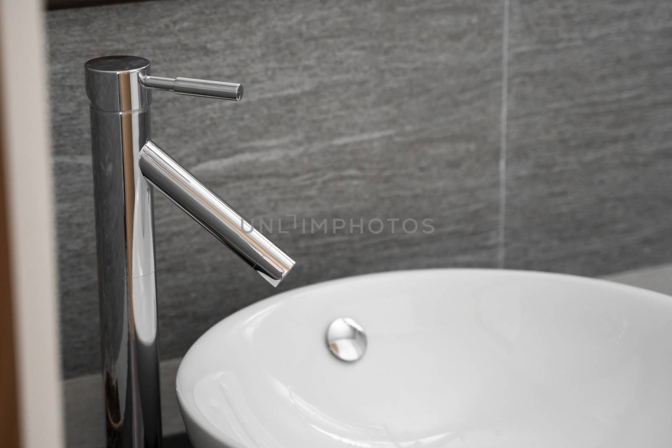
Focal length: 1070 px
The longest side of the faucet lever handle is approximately 6.0 cm.
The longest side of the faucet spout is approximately 11.5 cm.
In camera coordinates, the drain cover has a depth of 77.1 cm.
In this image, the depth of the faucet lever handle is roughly 62.4 cm.
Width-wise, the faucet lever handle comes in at 1.0 cm.
